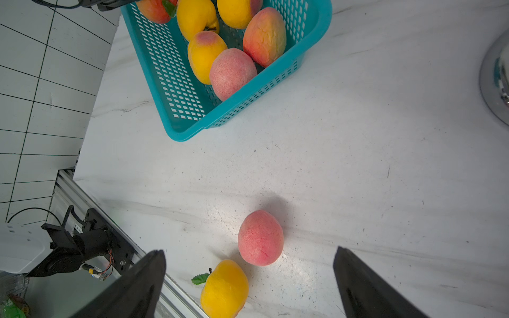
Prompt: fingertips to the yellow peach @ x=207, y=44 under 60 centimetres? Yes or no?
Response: Yes.

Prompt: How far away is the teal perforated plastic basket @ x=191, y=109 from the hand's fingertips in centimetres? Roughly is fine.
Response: 30 centimetres.

